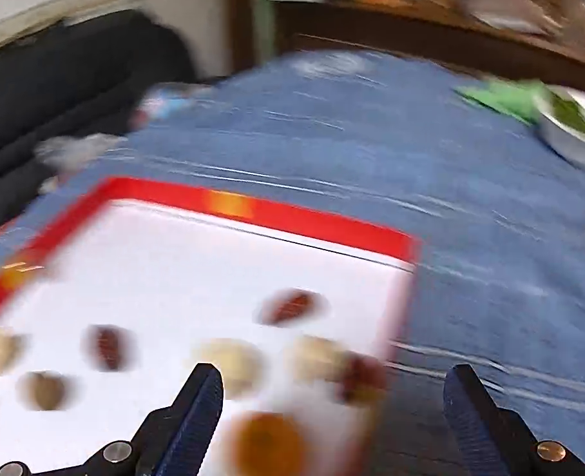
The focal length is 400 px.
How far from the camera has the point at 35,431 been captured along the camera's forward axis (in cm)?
16.4

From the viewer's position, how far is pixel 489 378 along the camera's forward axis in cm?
18.6

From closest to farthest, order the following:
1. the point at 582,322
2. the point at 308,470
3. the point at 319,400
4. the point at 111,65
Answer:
the point at 308,470 → the point at 319,400 → the point at 582,322 → the point at 111,65

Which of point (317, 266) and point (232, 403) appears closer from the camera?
point (232, 403)

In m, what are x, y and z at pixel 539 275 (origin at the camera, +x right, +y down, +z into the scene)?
(0.175, 0.024, 0.243)

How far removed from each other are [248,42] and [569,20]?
3.590 feet

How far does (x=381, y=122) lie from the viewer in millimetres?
445

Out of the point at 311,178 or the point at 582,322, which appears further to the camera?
the point at 311,178

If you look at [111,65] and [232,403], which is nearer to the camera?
[232,403]

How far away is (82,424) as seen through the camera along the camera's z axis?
6.71 inches

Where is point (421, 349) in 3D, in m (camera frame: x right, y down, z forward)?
(0.071, 0.062, 0.206)

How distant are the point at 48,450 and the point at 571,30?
1025 millimetres

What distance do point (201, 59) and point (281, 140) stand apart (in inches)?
49.87

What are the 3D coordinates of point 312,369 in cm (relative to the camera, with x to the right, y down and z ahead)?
(0.9, 6.2, 18.2)

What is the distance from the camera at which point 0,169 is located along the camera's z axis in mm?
840

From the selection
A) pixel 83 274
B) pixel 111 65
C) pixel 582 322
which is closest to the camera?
pixel 582 322

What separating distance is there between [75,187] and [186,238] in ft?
0.557

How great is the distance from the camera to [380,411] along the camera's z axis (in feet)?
0.587

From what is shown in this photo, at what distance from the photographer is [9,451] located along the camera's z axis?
152 millimetres

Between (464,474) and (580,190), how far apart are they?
329 millimetres

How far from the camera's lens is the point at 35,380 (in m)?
0.170

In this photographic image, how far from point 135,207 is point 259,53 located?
1.286 m

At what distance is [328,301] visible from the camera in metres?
0.234
